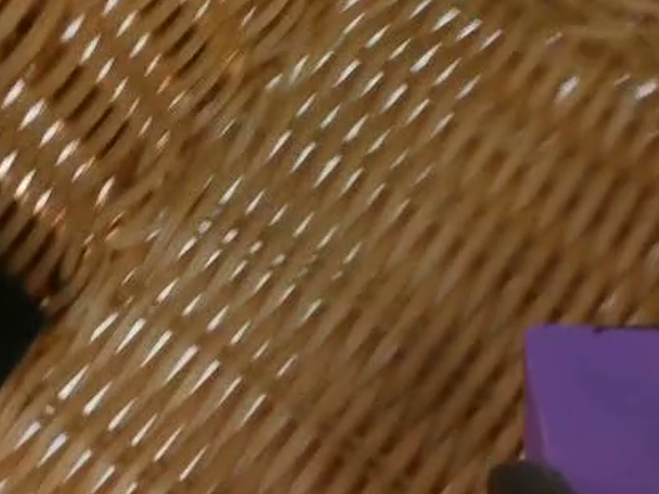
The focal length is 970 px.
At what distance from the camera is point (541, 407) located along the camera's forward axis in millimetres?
121

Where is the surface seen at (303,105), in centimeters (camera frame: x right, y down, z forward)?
(-0.6, -3.2, 21.8)

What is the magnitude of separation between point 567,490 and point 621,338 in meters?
0.03

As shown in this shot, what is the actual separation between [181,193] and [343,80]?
4.6 centimetres

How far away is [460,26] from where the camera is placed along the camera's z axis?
22.8cm

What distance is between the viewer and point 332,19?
8.85 inches

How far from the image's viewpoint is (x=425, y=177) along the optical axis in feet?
0.70

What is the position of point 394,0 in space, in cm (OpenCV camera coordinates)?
(1.5, -5.7, 22.8)

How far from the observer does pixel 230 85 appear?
0.21 metres

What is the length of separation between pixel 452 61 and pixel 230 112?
5.3 cm

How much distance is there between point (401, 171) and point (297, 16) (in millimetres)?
43

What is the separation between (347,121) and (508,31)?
45 mm

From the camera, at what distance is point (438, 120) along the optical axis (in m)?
0.22

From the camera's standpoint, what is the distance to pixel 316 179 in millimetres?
212

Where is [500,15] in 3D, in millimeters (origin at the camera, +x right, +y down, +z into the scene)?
(40, -54, 230)

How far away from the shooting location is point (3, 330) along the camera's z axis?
0.517 ft

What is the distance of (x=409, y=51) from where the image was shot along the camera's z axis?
0.23 meters
